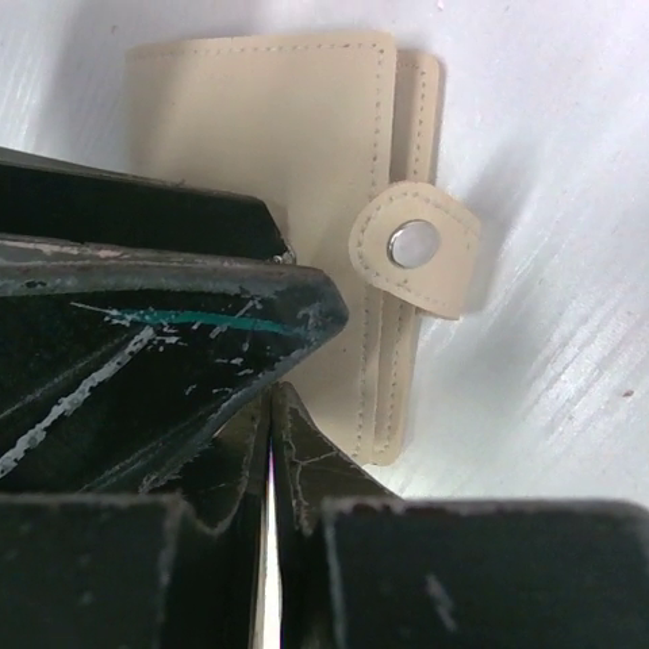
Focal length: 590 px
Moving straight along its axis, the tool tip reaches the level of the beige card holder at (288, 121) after 50 millimeters.
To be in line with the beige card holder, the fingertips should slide 5 millimeters right.
